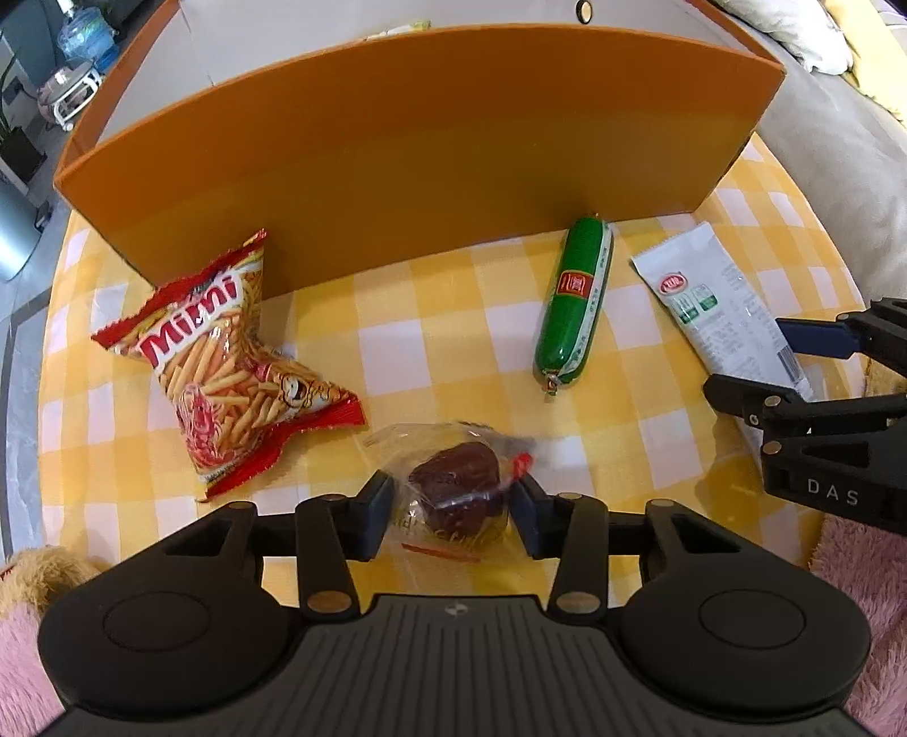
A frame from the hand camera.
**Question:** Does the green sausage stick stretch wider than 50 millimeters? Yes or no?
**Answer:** no

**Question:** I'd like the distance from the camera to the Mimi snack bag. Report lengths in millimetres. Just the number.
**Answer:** 132

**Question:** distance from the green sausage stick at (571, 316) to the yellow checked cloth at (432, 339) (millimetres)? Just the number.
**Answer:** 61

